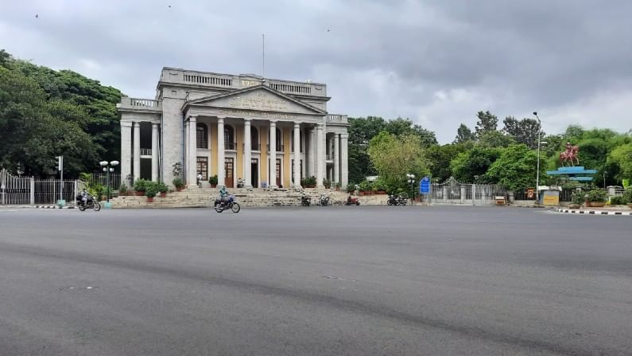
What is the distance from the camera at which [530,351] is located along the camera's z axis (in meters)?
3.54

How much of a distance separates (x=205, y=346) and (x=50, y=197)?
33896mm

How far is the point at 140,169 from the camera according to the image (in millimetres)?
42500

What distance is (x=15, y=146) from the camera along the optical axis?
1243 inches

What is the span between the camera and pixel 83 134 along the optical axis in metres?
36.2

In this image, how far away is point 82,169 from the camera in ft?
129

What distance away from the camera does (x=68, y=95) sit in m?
43.9

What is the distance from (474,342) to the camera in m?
3.74

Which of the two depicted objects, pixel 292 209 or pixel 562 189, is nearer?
pixel 292 209

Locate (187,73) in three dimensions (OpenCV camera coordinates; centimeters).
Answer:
(-1069, -864, 3931)

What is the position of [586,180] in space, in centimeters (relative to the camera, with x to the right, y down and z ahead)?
(2301, 20, 4031)

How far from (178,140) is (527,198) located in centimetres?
2951

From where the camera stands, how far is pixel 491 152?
4422 cm

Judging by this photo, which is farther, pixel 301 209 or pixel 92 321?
pixel 301 209

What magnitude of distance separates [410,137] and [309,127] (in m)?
11.8

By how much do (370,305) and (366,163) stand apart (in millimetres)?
56824

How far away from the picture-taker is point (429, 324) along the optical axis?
419 cm

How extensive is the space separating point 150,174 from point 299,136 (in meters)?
14.8

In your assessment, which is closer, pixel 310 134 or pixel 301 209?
pixel 301 209

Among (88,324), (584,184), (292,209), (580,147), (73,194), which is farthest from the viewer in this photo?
(580,147)

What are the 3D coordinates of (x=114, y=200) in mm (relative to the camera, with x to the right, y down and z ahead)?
(-12421, 1375, 29250)

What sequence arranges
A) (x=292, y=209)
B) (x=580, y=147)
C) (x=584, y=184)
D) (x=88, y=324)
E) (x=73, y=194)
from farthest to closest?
(x=580, y=147) > (x=584, y=184) > (x=73, y=194) > (x=292, y=209) > (x=88, y=324)

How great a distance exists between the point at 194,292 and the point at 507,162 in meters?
39.4
